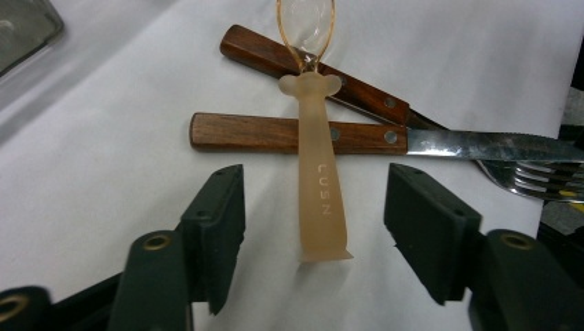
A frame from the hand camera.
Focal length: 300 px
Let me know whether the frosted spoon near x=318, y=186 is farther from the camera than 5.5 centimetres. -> yes
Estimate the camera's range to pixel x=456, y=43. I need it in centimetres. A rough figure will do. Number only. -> 19
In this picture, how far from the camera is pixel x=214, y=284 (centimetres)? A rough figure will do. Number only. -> 7
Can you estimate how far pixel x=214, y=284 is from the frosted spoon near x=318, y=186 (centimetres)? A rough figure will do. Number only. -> 6
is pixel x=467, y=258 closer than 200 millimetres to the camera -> yes
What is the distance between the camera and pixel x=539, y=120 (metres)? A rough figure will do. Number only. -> 0.17
